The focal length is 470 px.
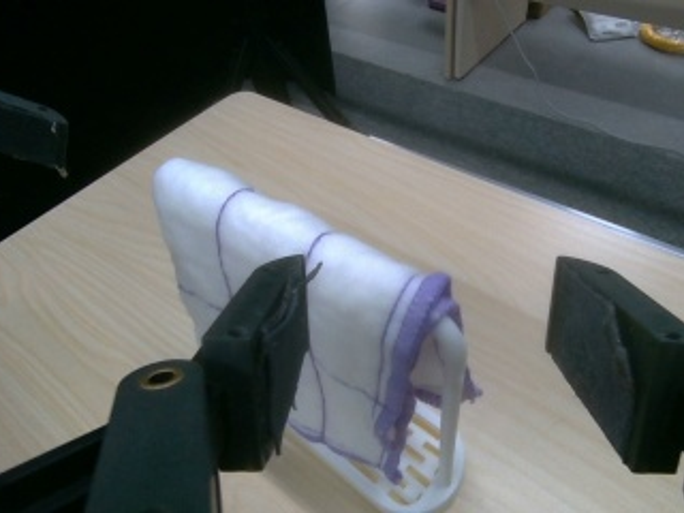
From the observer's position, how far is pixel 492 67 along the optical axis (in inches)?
67.04

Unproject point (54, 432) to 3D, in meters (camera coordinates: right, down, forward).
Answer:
(-0.204, 0.126, 0.348)

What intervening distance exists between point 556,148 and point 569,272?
1455 millimetres

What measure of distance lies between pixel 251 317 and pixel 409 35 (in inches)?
83.33

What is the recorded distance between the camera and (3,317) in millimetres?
425

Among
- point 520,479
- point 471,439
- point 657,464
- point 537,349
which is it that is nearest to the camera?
point 657,464

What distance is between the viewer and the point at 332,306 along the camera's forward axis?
158 mm

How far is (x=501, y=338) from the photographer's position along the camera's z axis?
339 mm

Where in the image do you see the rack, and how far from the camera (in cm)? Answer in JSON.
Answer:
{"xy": [452, 394], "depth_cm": 16.7}

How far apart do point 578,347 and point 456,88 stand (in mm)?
1719

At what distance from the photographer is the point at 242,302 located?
0.081m

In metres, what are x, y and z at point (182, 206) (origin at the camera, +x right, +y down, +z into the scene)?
(-0.063, -0.020, 0.191)

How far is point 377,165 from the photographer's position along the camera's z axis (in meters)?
0.485

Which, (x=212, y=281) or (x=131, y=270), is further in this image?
(x=131, y=270)

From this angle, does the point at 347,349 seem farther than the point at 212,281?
No

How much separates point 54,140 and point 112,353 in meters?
0.226

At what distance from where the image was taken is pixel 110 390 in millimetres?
364

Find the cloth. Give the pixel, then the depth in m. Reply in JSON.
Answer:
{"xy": [351, 315], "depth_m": 0.155}

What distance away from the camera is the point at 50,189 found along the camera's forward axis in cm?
136.9
